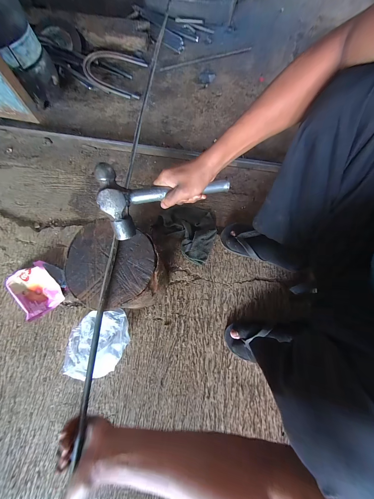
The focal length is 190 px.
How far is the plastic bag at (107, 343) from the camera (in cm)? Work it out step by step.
Edge pixels: (94, 310), (94, 378)
Physical span ≈ 18.7 cm
Apparent span = 378 − 310 = 68 px
Distance = focal length × physical span / apparent span = 190 × 18.7 / 68 = 52.2 cm
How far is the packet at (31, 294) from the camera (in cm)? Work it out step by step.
Edge pixels: (16, 301), (63, 271)
Physical span ≈ 16.7 cm
Apparent span = √((63 − 16)² + (301 − 271)²) = 56 px
Distance = focal length × physical span / apparent span = 190 × 16.7 / 56 = 56.7 cm
